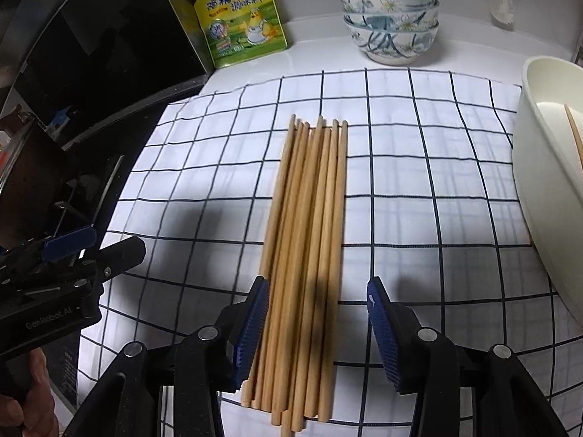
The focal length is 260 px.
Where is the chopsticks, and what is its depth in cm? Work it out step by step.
Location: (305, 258)
Opposite edges: (259, 276), (341, 282)
Span in pixels = √((341 - 259)² + (282 - 276)²) = 82 px
Real span ≈ 5.6 cm
Depth = focal length × real span / span in pixels = 260 × 5.6 / 82 = 17.8 cm
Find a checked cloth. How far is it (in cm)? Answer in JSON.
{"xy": [421, 199], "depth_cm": 18.1}
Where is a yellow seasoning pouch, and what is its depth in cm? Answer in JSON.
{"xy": [243, 18], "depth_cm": 28.8}
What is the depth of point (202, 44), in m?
0.308
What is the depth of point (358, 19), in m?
0.214
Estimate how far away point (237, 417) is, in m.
0.132
